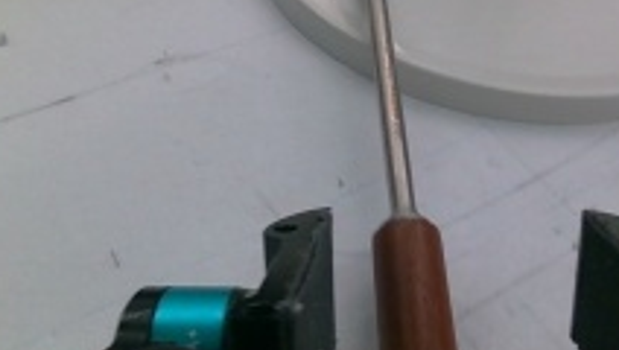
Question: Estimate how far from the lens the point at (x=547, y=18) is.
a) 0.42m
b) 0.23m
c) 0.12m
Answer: b)

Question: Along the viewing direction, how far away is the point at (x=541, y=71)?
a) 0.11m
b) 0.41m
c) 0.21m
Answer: c)

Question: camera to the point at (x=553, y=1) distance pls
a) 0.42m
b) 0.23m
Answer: b)

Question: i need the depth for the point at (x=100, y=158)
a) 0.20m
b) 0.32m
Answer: a)

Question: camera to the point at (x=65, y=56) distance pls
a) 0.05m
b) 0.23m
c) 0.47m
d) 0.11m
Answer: b)

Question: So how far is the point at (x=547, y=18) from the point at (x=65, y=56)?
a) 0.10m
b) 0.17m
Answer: b)

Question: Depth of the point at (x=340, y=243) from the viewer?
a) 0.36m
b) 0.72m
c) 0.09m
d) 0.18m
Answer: d)

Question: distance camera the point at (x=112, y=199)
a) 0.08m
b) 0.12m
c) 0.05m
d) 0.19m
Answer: d)

